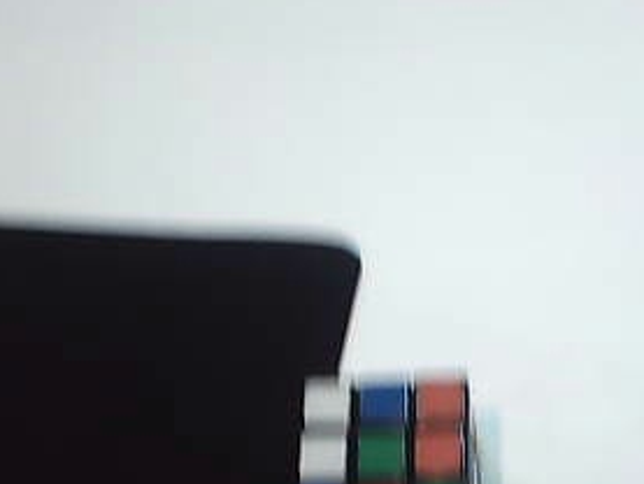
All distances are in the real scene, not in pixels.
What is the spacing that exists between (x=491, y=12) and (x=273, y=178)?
14.4 centimetres

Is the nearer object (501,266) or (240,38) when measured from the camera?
(501,266)

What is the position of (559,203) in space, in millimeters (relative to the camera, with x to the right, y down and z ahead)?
(104, -17, 456)

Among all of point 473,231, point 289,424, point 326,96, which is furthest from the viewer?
point 326,96

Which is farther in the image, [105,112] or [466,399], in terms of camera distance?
[105,112]

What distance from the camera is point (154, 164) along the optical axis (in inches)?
20.34

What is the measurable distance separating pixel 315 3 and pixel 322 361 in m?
0.219

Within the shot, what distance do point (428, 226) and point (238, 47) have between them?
15.8cm

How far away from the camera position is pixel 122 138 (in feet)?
1.740

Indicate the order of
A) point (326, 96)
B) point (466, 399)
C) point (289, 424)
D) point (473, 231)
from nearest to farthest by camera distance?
point (466, 399) → point (289, 424) → point (473, 231) → point (326, 96)

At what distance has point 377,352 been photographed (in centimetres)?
43.2

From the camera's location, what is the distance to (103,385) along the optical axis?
1.465 ft

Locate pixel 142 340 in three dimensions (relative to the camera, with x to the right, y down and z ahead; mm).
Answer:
(-75, 41, 455)

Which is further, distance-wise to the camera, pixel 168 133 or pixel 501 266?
pixel 168 133

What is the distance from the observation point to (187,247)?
48.0 centimetres

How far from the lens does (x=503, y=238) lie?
0.451m

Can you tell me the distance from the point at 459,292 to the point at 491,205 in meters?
0.046

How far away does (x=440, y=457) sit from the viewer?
0.339 m

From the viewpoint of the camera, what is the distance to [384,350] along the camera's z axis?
432 mm

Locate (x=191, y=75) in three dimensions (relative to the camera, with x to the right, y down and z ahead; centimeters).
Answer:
(-6.6, -8.5, 54.7)

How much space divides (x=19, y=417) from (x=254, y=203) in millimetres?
135

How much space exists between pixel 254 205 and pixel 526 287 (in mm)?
133

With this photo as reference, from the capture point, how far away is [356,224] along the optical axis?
47.1 cm
